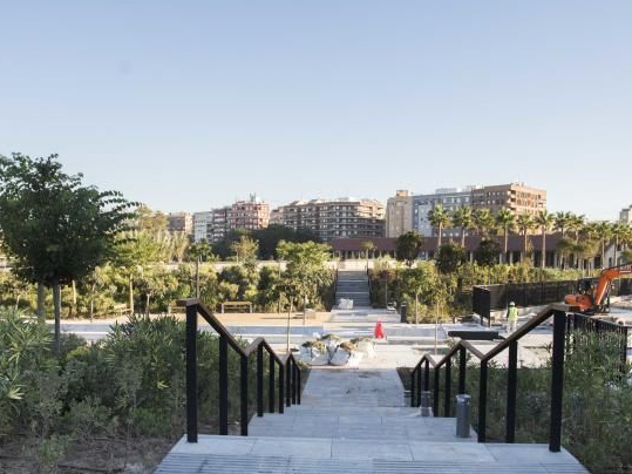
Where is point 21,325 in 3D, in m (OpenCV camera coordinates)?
(-3.01, 0.92, 5.93)

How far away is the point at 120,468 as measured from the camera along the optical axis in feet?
14.1

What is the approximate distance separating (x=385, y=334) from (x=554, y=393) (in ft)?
60.0

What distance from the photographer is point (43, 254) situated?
11.5 meters

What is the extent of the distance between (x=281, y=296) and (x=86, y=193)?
68.1ft

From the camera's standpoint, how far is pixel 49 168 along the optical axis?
11.9 metres

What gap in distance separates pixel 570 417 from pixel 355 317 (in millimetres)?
23215

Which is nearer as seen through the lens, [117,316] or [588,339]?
[588,339]

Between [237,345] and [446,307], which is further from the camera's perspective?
[446,307]

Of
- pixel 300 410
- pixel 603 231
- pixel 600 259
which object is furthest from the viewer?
pixel 600 259

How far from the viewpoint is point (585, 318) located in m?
10.6

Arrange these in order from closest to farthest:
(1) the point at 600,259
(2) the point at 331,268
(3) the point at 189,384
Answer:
(3) the point at 189,384 < (2) the point at 331,268 < (1) the point at 600,259

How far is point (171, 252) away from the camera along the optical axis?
182 ft

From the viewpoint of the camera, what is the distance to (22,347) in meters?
5.31

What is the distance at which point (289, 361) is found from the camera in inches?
397

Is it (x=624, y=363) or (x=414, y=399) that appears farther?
(x=414, y=399)

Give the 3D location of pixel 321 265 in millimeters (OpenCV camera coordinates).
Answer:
(320, 1718, 33509)

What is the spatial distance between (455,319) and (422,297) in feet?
7.38

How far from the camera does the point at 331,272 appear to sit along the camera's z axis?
3592 centimetres

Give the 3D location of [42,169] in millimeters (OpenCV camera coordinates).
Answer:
(-5438, -1309, 11785)

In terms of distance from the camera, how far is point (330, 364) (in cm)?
1657

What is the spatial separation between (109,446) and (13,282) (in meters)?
30.8

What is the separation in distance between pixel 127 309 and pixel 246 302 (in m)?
6.35
